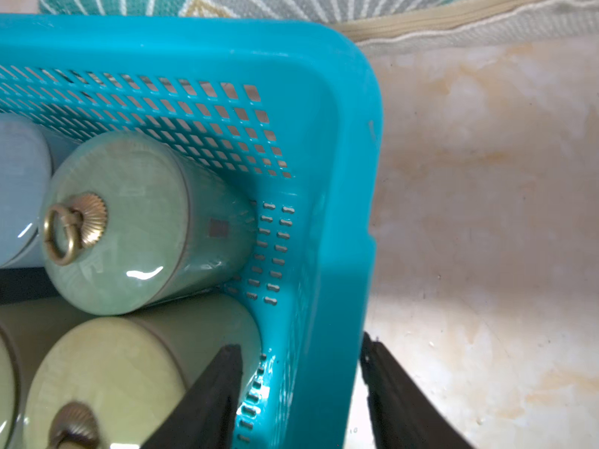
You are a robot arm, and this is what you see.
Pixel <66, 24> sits 10 centimeters from the camera.
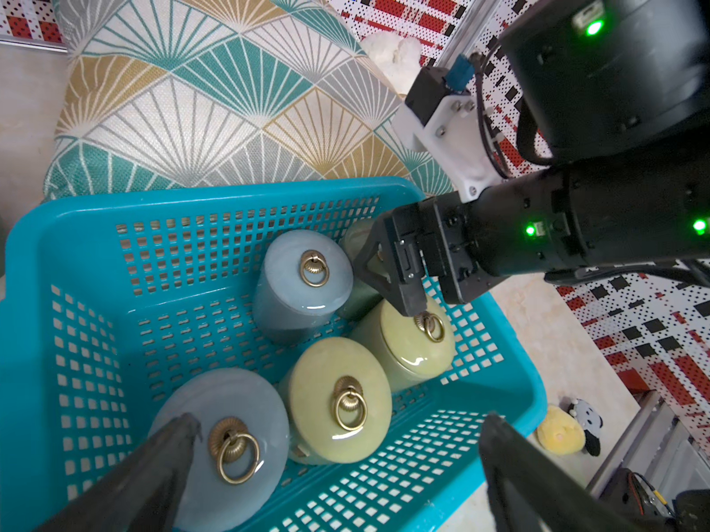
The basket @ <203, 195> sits 22 centimeters from the camera.
